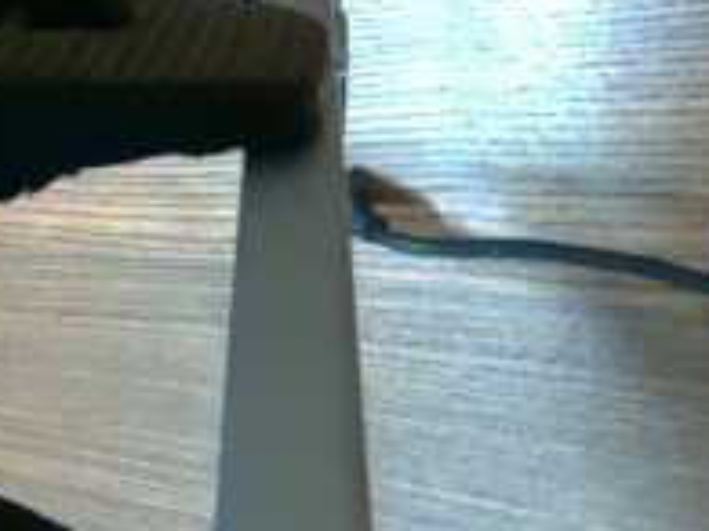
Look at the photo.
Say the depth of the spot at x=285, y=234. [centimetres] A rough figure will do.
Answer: approx. 8 centimetres
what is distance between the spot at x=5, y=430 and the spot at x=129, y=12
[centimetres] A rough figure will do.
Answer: approx. 32 centimetres
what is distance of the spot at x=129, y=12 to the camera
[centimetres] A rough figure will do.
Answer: approx. 9 centimetres
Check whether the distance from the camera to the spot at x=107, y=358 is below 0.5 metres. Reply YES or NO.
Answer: YES
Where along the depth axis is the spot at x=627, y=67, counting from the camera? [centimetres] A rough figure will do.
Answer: approx. 24 centimetres
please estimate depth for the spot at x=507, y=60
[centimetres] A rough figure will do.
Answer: approx. 26 centimetres
